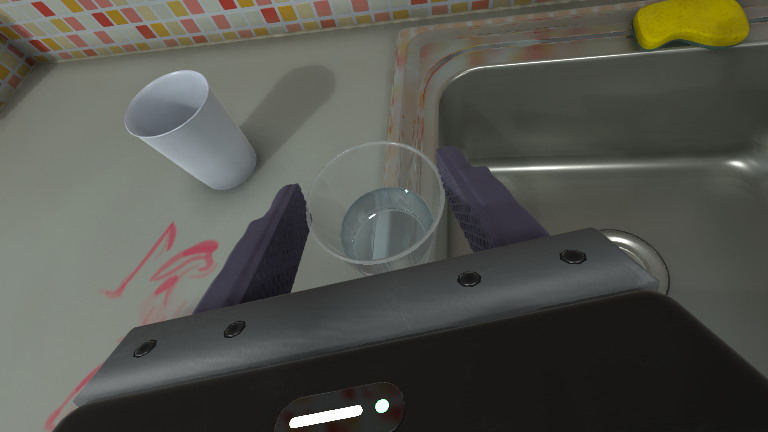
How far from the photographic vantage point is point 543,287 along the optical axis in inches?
2.44

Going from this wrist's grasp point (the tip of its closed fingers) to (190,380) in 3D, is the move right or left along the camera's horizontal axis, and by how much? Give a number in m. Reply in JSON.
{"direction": "left", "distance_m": 0.029}

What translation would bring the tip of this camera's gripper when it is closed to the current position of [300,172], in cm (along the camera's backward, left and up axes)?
(-17.8, 8.3, 3.0)

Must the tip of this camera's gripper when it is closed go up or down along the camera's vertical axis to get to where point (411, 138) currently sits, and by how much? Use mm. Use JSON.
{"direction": "up", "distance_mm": 65}

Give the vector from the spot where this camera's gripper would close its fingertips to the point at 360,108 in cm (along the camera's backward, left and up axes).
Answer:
(-20.5, 2.0, 10.7)

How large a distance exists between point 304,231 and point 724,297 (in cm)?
51.1

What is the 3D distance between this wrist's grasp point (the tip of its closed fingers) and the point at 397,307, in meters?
0.124

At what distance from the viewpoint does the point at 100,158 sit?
0.432 meters

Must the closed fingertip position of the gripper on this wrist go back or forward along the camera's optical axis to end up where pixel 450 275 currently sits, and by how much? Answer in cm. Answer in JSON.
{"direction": "back", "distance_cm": 11.4}

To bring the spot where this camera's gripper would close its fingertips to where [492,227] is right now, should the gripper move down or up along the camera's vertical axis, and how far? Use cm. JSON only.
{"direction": "down", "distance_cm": 2.0}

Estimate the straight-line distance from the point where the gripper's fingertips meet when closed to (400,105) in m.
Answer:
0.215

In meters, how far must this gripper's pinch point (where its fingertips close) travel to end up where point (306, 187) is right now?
0.183

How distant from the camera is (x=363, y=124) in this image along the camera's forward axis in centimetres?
37.8

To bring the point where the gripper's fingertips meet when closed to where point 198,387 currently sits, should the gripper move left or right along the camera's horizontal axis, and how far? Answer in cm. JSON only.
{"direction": "left", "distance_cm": 2.6}

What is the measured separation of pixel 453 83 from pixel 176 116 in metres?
0.300

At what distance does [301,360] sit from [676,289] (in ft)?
1.713

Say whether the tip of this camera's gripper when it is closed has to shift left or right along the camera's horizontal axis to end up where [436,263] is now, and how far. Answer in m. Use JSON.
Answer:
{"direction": "right", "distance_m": 0.019}

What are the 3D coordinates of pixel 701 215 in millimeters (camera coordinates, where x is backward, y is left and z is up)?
(-450, -422, 1)

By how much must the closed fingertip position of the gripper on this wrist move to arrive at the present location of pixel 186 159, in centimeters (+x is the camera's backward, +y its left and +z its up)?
(-12.7, 17.5, 3.6)

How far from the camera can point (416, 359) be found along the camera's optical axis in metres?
0.054
